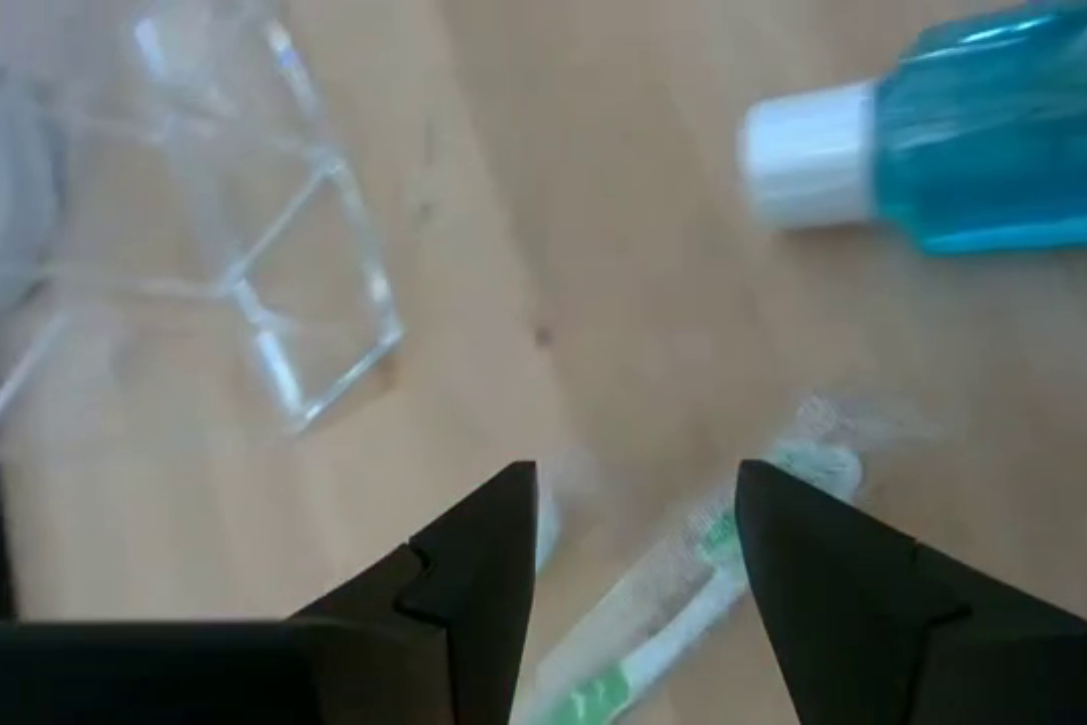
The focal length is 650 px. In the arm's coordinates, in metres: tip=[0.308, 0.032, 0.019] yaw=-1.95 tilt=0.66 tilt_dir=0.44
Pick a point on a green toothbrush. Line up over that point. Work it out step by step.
Green toothbrush: at (675, 629)
Where the gripper would land: (694, 471)
Error right in the picture ≈ -0.005 m
Error up in the picture ≈ -0.033 m
Picture right, in the arm's axes = (cos(yaw), sin(yaw)) = (cos(-1.95), sin(-1.95)) = (-0.370, -0.929)
Picture up, in the arm's axes = (-sin(yaw), cos(yaw)) = (0.929, -0.370)
Move = error right × picture right + error up × picture up = -0.005 × (-0.370, -0.929) + (-0.033) × (0.929, -0.370) = (-0.029, 0.017) m
New position = tip + move = (0.308, 0.032) + (-0.029, 0.017) = (0.279, 0.049) m
Length of the move = √((-0.029)² + 0.017²) = 0.034 m
Lined up to begin with (within 0.02 m)? 0.034 ≥ 0.02, so no
